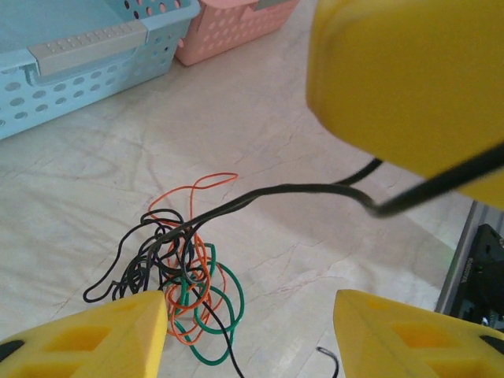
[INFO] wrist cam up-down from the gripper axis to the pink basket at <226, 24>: 8.7 cm up
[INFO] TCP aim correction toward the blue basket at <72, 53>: 10.9 cm to the left, 6.5 cm up
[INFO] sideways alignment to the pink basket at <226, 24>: 2.1 cm to the left
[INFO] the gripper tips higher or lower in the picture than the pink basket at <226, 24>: lower
